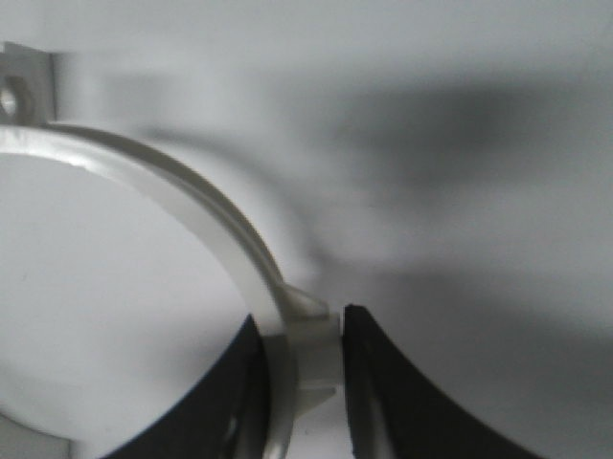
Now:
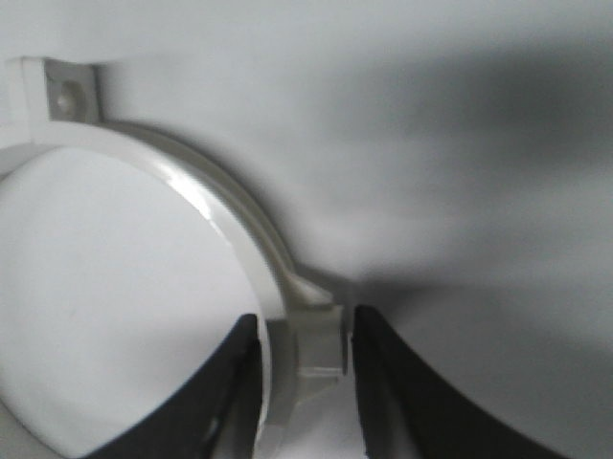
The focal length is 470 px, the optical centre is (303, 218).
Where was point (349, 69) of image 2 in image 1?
[291, 75]
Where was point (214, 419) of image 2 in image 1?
on the gripper
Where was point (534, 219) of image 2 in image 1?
[435, 212]
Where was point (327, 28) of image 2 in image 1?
[274, 39]
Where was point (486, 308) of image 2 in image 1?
[394, 285]
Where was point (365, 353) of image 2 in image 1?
on the gripper
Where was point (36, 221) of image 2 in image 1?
out of view
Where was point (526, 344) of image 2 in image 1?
[424, 316]
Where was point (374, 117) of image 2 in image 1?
[311, 118]
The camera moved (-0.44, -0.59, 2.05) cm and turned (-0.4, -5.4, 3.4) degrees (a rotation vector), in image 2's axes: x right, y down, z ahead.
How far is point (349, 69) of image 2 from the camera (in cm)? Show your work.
Match in image 1: (291, 75)
Lens distortion: small
Corrected for the turn = (291, 75) rotated by (0.4, 5.4, -3.4) degrees = (327, 71)
Disparity in x = 327 - 349 = -22 px
Pixels from centre = 327 - 303 = 24 px
Depth = (focal length * move right - pixels from centre * move ahead) / disparity = (470 * (-0.44) - 24 * 2.05) / (-22) = (-206.8 - 49.2) / (-22) = -256 / (-22) = 11.6 cm
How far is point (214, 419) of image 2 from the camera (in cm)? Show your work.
Match in image 1: it moves with the camera, so can't triangulate
Estimated depth ~ 7.1 cm
